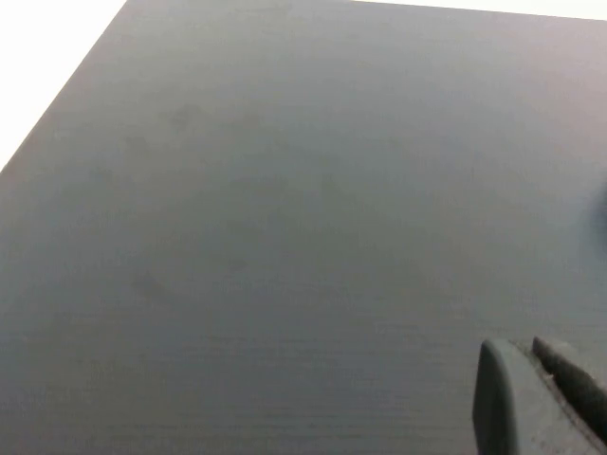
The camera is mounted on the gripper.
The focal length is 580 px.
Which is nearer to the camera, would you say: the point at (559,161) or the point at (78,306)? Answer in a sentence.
I'd say the point at (78,306).
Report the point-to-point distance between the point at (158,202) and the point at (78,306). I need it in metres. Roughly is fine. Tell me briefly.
0.07 meters or so.
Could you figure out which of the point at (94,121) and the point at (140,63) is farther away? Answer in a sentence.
The point at (140,63) is farther.
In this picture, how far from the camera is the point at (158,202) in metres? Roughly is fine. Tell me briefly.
Looks like 0.28 meters.
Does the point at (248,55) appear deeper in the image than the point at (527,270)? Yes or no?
Yes.
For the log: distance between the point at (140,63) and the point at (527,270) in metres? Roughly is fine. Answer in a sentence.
They're about 0.29 meters apart.
